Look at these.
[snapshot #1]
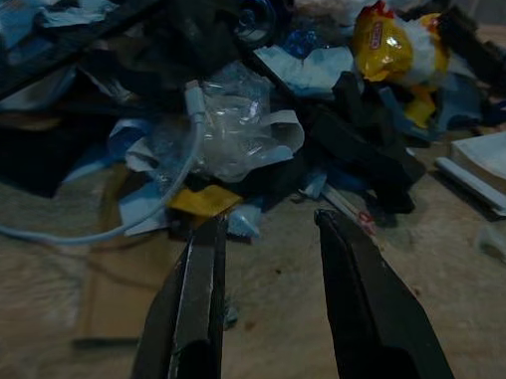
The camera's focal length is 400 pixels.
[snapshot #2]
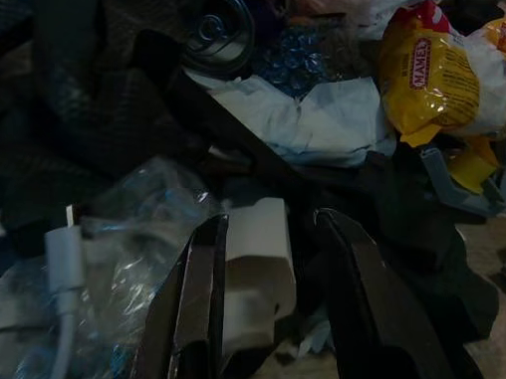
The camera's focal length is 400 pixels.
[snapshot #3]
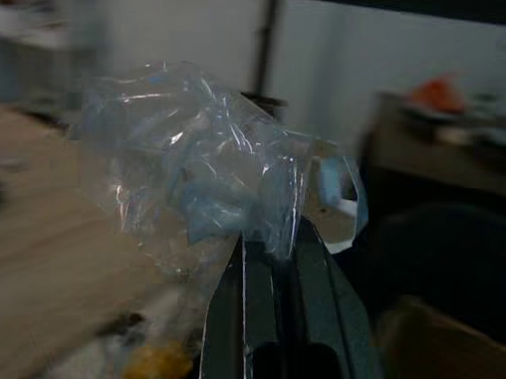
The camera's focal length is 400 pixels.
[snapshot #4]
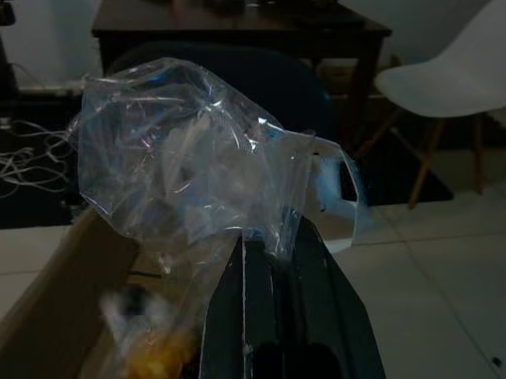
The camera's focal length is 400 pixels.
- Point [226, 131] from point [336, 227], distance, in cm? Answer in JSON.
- {"value_cm": 4.1}
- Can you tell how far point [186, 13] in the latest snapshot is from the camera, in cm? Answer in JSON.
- {"value_cm": 94.0}
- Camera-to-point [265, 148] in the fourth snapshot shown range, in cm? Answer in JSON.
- {"value_cm": 10.7}
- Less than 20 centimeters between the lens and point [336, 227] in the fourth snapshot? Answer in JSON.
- {"value": true}
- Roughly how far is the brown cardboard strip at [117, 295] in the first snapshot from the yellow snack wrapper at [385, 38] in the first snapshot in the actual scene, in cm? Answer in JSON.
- {"value_cm": 26.2}
